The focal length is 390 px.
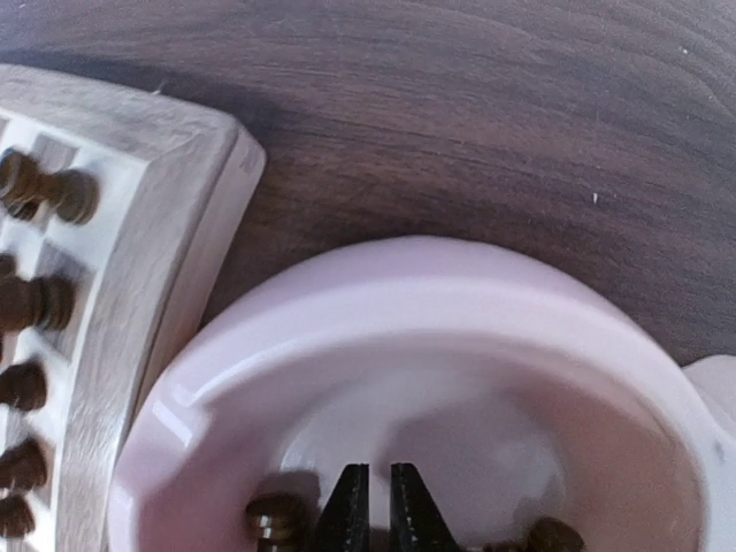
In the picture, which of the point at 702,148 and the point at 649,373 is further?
the point at 702,148

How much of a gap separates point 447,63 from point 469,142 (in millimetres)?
30

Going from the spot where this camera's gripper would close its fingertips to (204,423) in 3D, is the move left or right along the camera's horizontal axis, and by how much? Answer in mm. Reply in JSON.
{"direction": "left", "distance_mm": 33}

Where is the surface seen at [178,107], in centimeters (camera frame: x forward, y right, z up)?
(9.3, -5.4, 4.6)

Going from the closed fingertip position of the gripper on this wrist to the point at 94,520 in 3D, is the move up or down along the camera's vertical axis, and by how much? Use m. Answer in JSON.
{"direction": "down", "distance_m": 0.024}

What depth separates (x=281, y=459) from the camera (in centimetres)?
10.1

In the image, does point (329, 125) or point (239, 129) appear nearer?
point (239, 129)

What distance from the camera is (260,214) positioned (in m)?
0.114

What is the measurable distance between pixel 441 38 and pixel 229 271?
0.341ft

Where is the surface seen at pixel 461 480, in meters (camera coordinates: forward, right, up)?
(0.097, 0.025, -0.058)

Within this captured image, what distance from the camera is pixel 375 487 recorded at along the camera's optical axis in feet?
0.325

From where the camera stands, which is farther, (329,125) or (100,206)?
(329,125)

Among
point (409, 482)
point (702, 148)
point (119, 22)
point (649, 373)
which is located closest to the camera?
point (649, 373)

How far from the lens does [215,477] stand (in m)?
0.082

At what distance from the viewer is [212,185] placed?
9.2cm

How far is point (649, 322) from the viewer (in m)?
0.101

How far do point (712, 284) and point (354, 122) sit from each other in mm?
134

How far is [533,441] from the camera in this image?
0.313ft

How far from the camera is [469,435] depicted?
98 millimetres

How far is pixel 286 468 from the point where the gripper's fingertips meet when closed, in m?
0.028

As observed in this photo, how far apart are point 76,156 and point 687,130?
0.696 feet

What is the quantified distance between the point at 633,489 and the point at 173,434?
0.332ft

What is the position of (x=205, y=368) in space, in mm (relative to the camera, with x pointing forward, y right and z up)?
(60, -28, -16)

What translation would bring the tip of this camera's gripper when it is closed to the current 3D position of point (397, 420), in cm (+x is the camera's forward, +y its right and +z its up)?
(0.8, 0.5, 1.5)

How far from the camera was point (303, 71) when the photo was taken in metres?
0.118

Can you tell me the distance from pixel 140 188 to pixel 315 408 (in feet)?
0.252

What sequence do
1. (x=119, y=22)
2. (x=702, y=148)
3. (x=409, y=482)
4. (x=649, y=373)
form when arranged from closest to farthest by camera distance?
(x=649, y=373) → (x=409, y=482) → (x=702, y=148) → (x=119, y=22)
